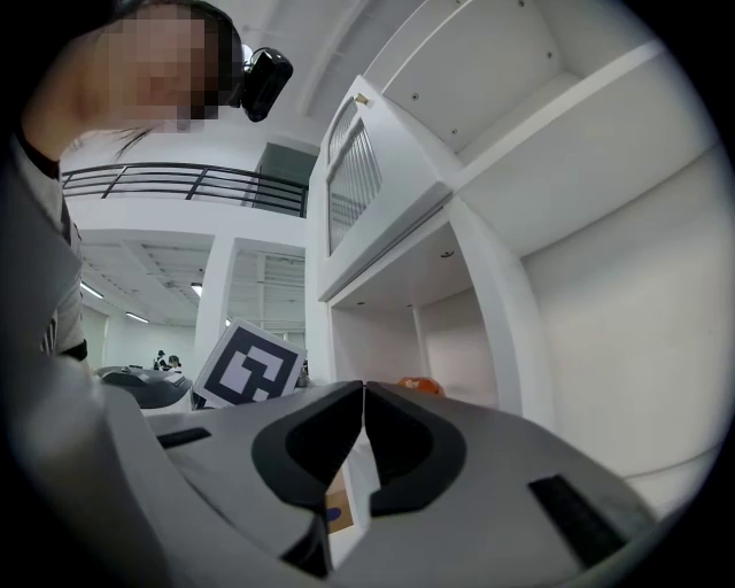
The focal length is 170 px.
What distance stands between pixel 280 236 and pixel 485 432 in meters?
2.163

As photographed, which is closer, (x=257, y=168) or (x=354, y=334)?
(x=354, y=334)

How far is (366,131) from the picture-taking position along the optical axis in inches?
8.42

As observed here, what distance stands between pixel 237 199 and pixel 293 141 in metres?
1.590

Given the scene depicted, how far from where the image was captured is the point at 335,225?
0.301 m

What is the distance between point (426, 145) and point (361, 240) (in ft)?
0.406

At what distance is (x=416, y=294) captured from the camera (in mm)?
296

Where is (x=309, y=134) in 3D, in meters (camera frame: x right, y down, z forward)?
(-1.126, -3.028, 2.556)

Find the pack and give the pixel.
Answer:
(422,385)

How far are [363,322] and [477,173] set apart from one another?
289mm

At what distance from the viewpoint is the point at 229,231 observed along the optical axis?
4.887ft

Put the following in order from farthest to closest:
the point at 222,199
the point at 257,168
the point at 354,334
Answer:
the point at 257,168 > the point at 222,199 > the point at 354,334

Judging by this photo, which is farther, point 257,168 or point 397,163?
point 257,168

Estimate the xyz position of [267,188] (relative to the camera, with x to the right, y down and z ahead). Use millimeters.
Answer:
(-1553, -1592, 2213)

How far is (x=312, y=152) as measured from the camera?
2713mm

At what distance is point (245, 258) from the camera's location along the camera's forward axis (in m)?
2.002

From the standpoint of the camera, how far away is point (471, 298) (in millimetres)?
296

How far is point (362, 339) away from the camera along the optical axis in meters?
0.321
